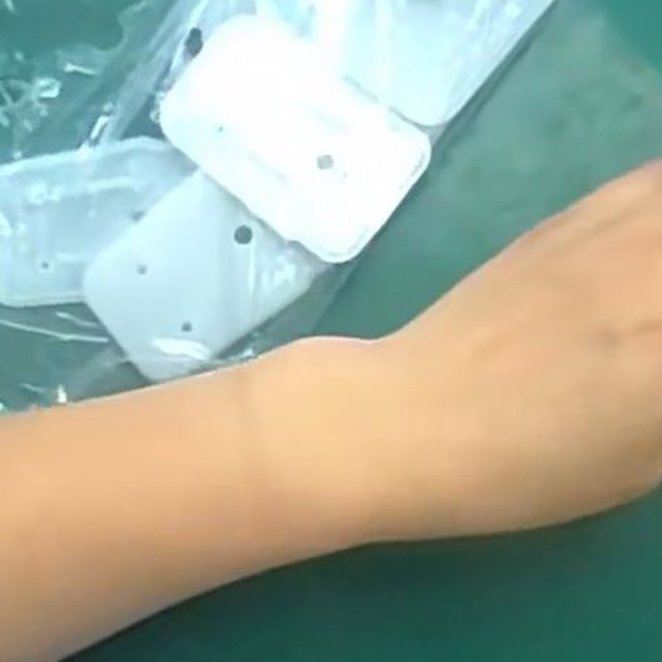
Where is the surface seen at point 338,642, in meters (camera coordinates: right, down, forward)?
(0.002, 0.093, 0.320)

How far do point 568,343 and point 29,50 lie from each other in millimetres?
185

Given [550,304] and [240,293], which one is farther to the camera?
[240,293]

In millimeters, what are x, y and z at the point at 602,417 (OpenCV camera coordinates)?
(58, 19, 243)

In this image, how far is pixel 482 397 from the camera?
0.246 metres

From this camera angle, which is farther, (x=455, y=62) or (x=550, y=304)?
(x=455, y=62)

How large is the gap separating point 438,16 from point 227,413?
12.9cm

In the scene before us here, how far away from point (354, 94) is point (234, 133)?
0.113 feet

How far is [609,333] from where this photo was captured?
24.3 centimetres

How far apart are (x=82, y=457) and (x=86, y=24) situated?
13.8 cm

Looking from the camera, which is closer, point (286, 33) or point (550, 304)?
point (550, 304)

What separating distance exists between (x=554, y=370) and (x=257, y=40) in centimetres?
13.1

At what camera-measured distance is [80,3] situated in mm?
324

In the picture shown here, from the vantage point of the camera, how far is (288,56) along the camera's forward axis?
0.311 m

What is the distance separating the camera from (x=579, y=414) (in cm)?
24.3

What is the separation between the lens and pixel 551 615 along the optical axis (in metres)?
0.326

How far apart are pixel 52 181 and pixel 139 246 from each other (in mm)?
33

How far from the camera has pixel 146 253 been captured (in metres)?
0.312

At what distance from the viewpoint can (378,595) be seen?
323mm

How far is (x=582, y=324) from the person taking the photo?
24.4 centimetres

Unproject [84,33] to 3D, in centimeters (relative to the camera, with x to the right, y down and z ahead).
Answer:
(-7.2, -8.6, 32.3)
